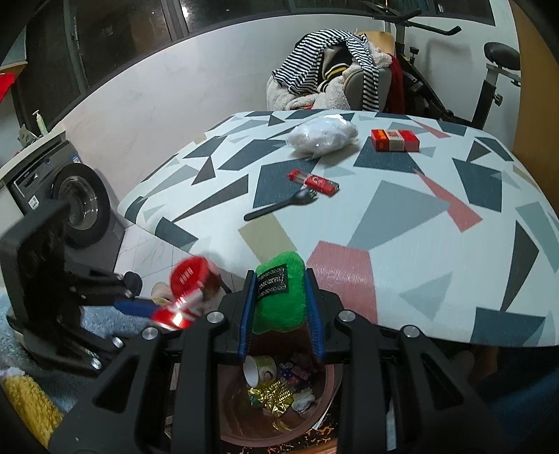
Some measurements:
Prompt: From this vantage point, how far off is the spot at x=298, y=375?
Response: 40.7 centimetres.

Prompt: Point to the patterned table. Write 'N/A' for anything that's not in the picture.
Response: x=419, y=244

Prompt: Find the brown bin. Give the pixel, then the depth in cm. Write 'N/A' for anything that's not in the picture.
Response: x=328, y=384, 23.1 centimetres

